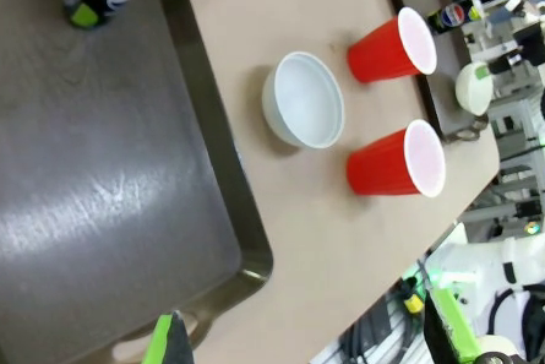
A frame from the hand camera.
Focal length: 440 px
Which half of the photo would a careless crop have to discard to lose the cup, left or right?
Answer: Right.
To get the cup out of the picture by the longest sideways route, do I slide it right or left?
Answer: Left.
